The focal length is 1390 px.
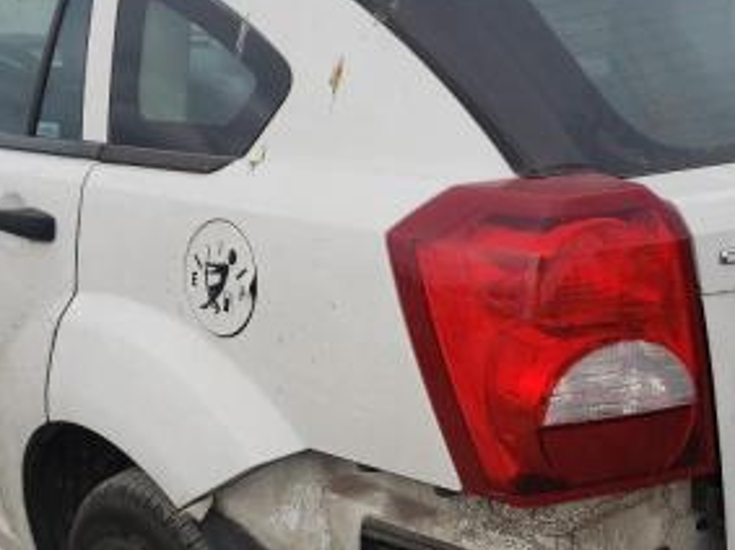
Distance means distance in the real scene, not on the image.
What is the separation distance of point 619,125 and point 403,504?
61 centimetres

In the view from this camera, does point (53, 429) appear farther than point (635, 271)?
Yes

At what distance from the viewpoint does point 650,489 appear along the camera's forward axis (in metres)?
1.81

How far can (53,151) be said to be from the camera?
263cm

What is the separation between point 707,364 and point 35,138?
148 cm

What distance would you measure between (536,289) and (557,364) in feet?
0.33

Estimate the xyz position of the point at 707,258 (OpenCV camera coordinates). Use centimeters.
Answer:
(43, -2, 174)

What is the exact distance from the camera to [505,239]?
1.72 metres

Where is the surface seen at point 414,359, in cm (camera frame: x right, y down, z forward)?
(6, 11, 180)

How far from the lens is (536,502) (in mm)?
1750

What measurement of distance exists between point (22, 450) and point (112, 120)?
26.6 inches

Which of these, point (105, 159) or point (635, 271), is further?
point (105, 159)

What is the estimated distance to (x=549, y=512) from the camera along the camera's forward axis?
178 cm

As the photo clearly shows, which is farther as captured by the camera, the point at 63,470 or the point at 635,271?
the point at 63,470

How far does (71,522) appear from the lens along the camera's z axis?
9.10ft

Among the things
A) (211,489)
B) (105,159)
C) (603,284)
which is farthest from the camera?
(105,159)

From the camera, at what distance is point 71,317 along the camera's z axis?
245cm

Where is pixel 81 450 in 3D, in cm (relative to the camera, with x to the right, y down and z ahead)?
(-55, 34, 267)

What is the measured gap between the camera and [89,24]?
8.64 ft

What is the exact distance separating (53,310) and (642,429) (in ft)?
3.96

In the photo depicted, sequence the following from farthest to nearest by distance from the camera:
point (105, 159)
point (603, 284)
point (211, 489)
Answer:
point (105, 159)
point (211, 489)
point (603, 284)

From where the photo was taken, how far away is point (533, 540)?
5.81 feet

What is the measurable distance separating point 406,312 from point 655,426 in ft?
1.16
